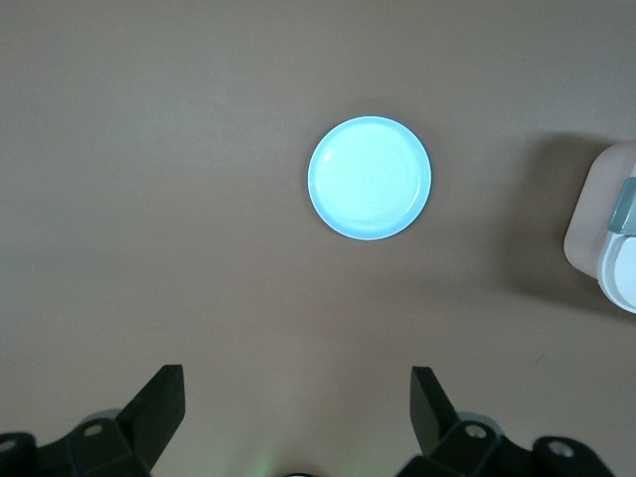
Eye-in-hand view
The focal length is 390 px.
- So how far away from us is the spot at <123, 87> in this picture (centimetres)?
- It's 60.9 cm away.
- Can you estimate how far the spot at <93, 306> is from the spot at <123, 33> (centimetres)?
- Just about 45.8 cm.
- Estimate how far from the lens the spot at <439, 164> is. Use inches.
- 23.4 in, roughly.
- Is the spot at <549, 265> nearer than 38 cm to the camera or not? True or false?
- False.
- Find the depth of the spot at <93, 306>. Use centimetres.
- I'd estimate 68.0 cm.
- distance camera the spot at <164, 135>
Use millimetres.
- About 617 mm from the camera.
